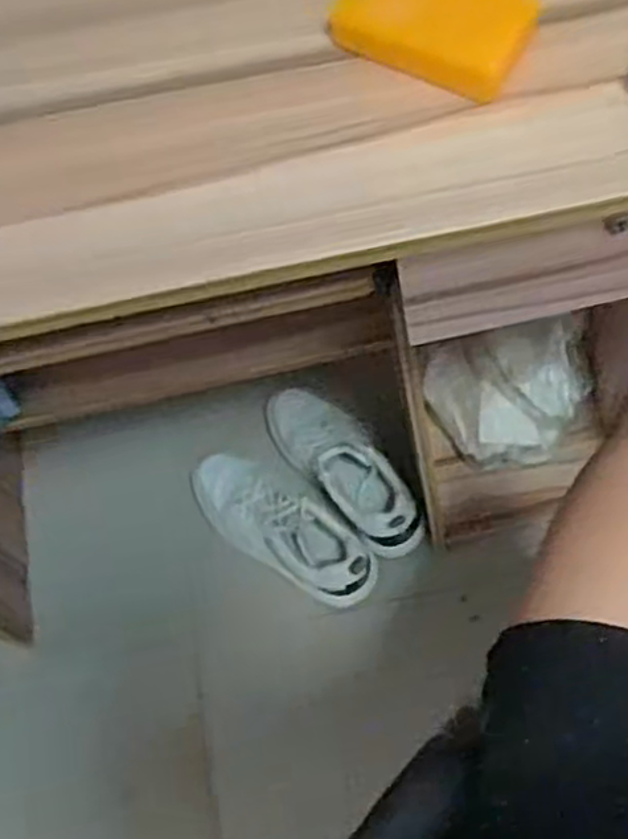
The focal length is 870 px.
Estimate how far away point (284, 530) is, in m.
1.109
